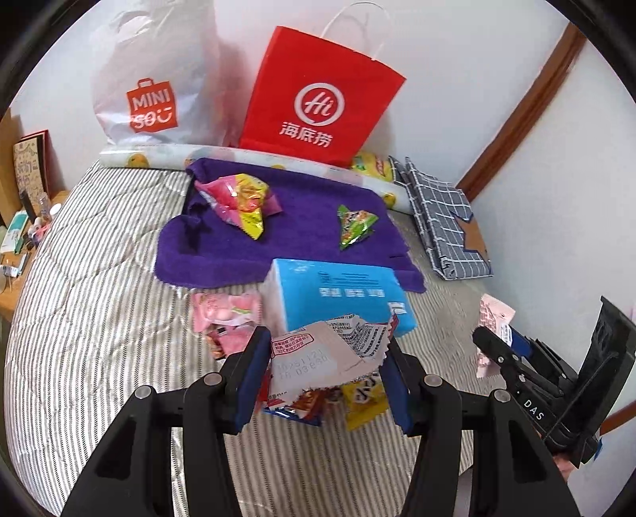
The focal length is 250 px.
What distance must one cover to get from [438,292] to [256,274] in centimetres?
32.9

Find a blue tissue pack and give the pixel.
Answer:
[341, 290]

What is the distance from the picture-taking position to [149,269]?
229 mm

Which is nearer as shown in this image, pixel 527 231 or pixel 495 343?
pixel 495 343

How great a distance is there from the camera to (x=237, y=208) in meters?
0.281

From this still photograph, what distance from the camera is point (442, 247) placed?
0.446 meters

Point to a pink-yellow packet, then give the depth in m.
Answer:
[238, 198], 0.278 m

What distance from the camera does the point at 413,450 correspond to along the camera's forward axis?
0.720 feet

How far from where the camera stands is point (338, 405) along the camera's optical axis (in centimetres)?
22.8

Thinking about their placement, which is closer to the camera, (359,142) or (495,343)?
(495,343)

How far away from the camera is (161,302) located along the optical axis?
21.6cm

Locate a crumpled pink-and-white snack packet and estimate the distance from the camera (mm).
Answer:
[313,358], 99 mm

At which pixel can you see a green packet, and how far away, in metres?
(353, 222), 0.362 metres

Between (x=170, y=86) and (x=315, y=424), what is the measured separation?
18.38 inches

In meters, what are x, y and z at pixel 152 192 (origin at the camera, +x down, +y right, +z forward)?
(-0.120, -0.262, 0.293)

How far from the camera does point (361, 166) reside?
51.0 cm

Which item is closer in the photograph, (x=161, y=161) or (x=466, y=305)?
(x=161, y=161)

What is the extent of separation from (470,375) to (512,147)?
68.4 centimetres

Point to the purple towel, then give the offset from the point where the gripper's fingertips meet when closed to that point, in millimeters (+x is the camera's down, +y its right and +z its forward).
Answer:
[301, 235], offset (-87, -32, 226)

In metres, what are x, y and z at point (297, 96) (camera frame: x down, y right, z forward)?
(-0.293, -0.044, 0.334)

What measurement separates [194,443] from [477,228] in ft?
2.443

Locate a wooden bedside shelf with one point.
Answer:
(8,302)

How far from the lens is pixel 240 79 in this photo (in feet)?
1.165
